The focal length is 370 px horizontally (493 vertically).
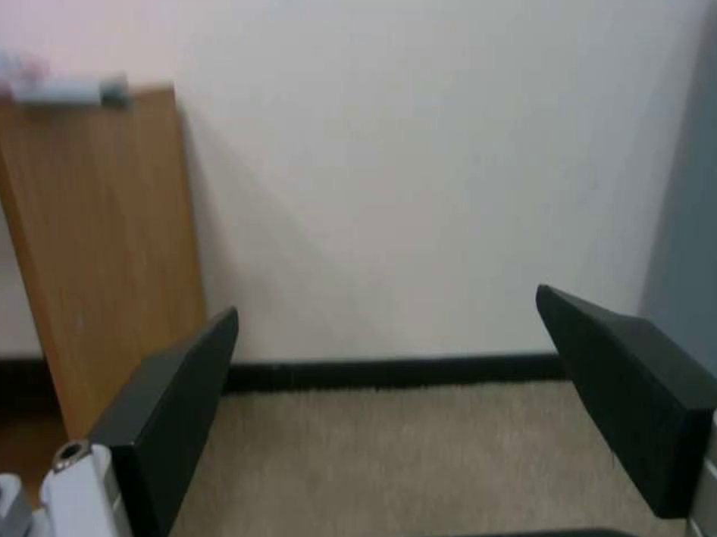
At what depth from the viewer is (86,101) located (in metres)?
0.31

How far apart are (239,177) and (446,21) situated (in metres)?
0.38

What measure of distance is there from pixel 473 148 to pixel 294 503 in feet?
1.70

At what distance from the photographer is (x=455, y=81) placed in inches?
23.04

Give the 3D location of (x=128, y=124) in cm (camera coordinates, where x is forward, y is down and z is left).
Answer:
(45.0, -13.3, 28.2)

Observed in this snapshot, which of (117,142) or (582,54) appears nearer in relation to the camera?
(117,142)

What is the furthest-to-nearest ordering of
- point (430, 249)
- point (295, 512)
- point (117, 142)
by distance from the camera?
point (430, 249) → point (295, 512) → point (117, 142)

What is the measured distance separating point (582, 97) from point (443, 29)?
24.8 cm

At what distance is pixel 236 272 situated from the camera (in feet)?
2.21

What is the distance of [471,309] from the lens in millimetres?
709

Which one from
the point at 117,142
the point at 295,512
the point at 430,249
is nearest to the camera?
the point at 117,142

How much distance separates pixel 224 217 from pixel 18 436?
38.7cm

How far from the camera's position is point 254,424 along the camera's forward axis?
2.246 feet

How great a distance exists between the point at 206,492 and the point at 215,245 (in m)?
0.31

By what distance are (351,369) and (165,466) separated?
66.7 centimetres

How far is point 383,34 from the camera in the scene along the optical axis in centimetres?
56.4

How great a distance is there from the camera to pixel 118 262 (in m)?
0.43

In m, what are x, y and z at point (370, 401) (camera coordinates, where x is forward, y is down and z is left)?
(0.730, 0.197, -0.024)

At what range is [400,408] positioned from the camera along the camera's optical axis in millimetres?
717

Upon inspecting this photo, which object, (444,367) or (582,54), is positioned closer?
(582,54)

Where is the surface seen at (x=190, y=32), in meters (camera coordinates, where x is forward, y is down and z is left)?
(0.555, -0.269, 0.254)

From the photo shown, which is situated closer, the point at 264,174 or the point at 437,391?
the point at 264,174

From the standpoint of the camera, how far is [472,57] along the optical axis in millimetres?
575
